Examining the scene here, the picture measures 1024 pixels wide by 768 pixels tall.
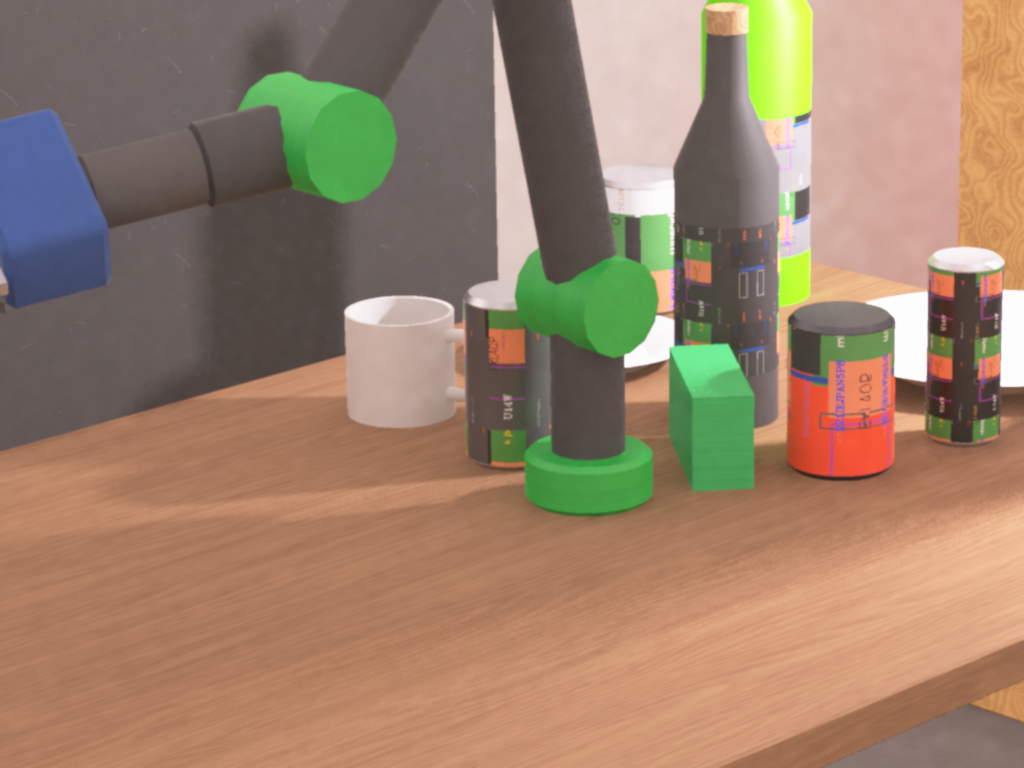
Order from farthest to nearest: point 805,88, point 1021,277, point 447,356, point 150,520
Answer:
point 1021,277 > point 805,88 > point 447,356 > point 150,520

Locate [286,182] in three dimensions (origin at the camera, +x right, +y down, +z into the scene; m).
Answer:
(-0.132, -0.118, 2.074)

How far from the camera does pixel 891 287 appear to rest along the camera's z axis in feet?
9.549

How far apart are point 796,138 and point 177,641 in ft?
2.829

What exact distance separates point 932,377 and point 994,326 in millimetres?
57

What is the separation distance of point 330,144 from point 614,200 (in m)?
0.782

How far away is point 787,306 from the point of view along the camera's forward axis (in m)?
2.862

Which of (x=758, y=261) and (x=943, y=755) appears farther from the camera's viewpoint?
(x=943, y=755)

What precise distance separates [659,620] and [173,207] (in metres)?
0.403

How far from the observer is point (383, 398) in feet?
8.424

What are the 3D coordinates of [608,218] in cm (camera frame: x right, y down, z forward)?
(6.4, -10.9, 234.5)

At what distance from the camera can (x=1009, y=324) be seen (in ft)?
9.102

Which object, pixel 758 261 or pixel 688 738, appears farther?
pixel 758 261

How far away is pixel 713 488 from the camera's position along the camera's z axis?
2.426 meters

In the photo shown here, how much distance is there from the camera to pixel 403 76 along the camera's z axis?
3163mm

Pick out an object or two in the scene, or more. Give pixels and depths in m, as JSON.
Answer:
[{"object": "mug", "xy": [401, 361], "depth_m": 2.558}, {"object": "bottle", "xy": [729, 218], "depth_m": 2.506}]

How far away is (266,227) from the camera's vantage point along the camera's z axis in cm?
308.6

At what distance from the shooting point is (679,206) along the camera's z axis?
2526 millimetres
